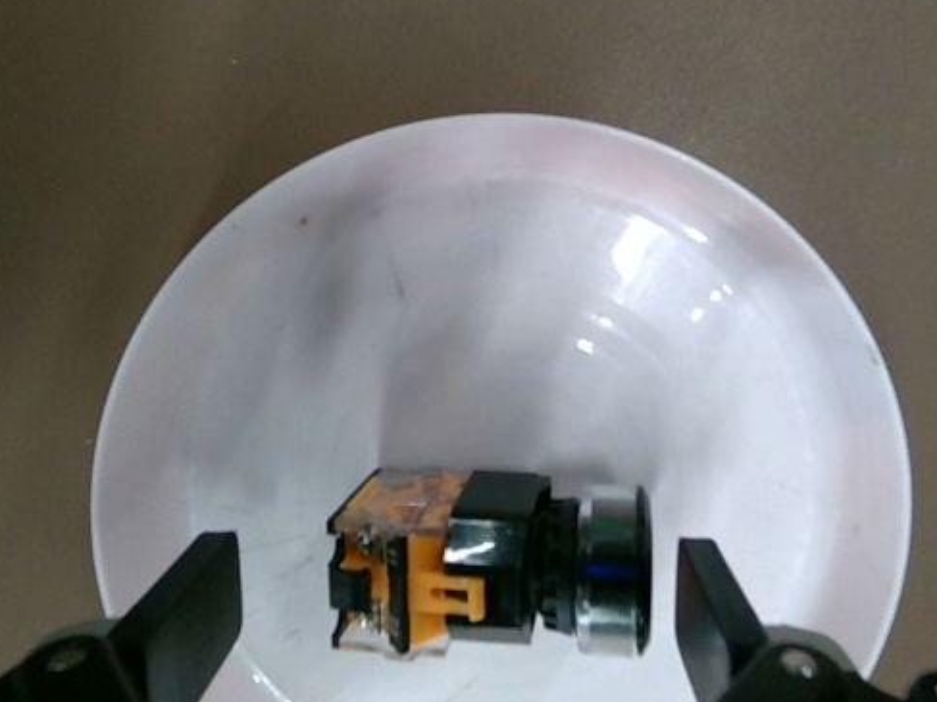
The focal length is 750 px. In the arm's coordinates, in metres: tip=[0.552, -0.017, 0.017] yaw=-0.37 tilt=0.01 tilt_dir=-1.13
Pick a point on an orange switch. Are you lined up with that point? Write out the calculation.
Orange switch: pixel (474, 574)
Where the gripper would land: (465, 556)
Gap right in the image ≈ 0.003 m
Gap up in the image ≈ 0.004 m
Image right, in the arm's axes = (cos(yaw), sin(yaw)) = (cos(-0.37), sin(-0.37)) = (0.932, -0.362)
Image up, in the arm's axes = (-sin(yaw), cos(yaw)) = (0.362, 0.932)
Move = gap right × image right + gap up × image up = 0.003 × (0.932, -0.362) + 0.004 × (0.362, 0.932) = (0.004, 0.003) m
Target = tip + move = (0.552, -0.017) + (0.004, 0.003) = (0.556, -0.014) m
Distance to move = √(0.004² + 0.003²) = 0.005 m
Lined up (within 0.02 m)? 0.005 < 0.02, so yes
